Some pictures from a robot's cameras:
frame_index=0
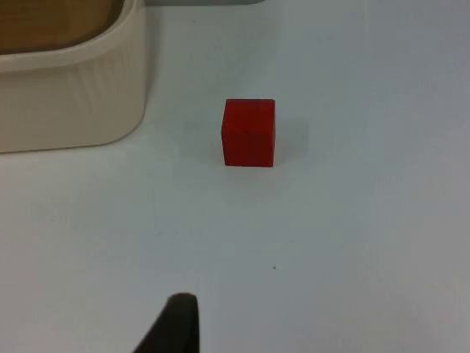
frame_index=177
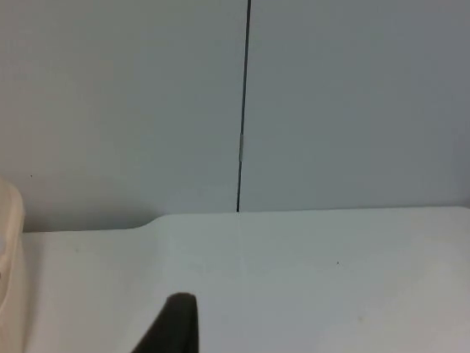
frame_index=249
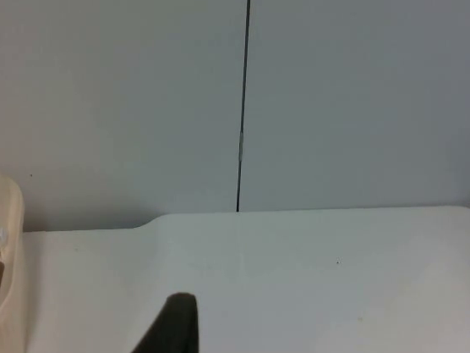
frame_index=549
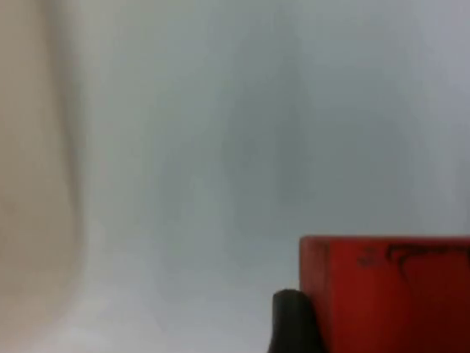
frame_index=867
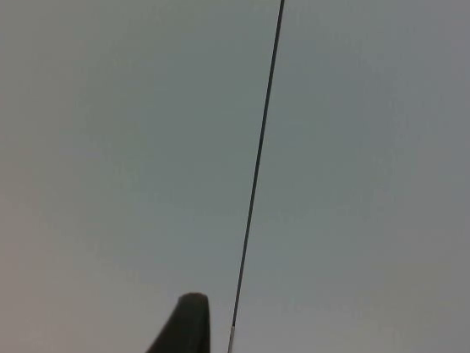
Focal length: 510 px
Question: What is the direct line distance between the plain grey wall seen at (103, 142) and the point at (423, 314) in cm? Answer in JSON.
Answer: {"result_cm": 41.6}

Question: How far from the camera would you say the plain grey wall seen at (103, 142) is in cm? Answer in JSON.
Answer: {"result_cm": 48.2}

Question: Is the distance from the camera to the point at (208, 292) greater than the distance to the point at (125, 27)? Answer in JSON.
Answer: {"result": true}

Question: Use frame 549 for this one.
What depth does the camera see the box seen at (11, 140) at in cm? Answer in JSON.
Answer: {"result_cm": 26.0}

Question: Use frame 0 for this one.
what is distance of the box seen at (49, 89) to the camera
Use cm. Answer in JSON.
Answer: {"result_cm": 48.1}

